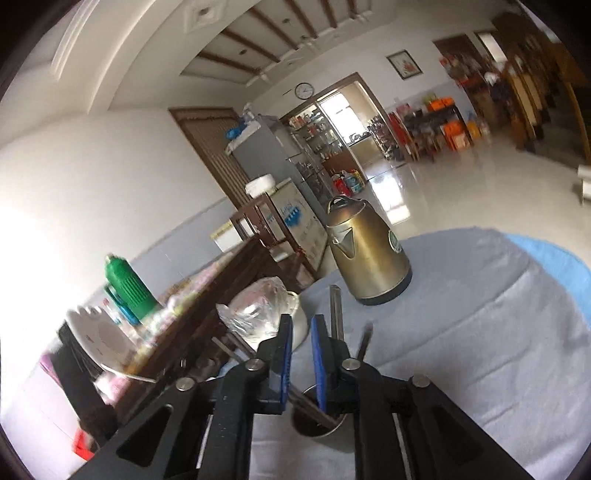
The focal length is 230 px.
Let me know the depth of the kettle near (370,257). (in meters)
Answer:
0.431
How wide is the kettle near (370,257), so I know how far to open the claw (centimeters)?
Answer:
13.6
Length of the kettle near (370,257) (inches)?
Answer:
9.7
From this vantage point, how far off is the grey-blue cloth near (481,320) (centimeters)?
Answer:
27.1
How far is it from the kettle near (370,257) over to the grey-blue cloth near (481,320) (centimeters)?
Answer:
24.6
